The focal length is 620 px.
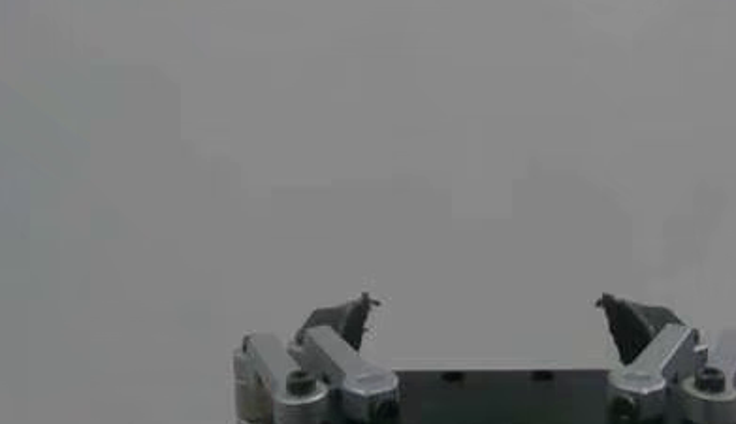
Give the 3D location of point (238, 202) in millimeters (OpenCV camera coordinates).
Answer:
(-119, -10, 608)

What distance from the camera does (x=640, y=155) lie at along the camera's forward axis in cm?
56.9

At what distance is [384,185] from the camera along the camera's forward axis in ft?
1.943

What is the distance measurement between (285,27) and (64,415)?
0.429 m

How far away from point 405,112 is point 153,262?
0.279 meters

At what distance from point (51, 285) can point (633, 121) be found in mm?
578

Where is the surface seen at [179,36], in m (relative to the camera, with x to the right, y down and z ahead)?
(-0.170, -0.161, 0.589)

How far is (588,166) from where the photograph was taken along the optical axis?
57.4cm

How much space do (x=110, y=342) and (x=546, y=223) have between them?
436 millimetres

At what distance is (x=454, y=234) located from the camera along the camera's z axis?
592 mm

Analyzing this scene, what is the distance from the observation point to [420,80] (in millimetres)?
578

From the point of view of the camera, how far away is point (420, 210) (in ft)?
1.942

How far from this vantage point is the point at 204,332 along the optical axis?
63.0 cm

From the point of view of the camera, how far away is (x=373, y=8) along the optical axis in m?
0.573

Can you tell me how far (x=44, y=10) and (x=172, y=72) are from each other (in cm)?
12.6

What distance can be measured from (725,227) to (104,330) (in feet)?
2.011

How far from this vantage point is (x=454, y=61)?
1.882 ft

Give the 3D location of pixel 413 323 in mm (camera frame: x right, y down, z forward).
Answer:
(46, 107, 609)
